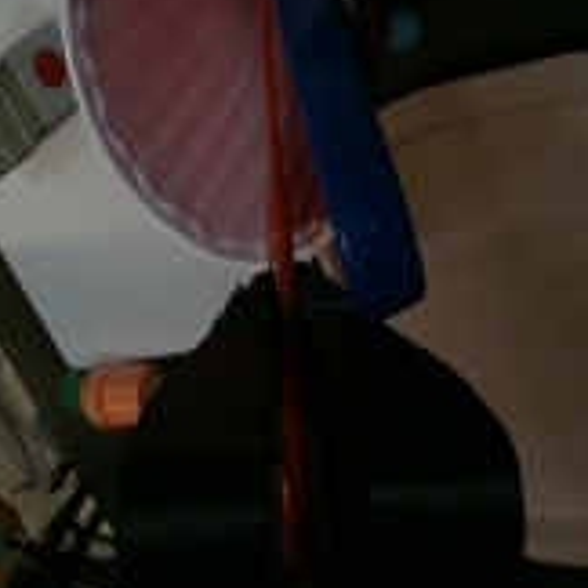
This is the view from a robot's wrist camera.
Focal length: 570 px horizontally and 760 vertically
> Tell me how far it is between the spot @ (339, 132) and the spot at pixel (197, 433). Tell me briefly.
Best guess: 2.1 inches.
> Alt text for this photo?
A dim, close-up view past a black gripper over a cluttered dark surface with various colourful items.
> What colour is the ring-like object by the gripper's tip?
It is blue.
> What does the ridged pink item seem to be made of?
It seems to be made of plastic, though the dim light makes it hard to be certain.
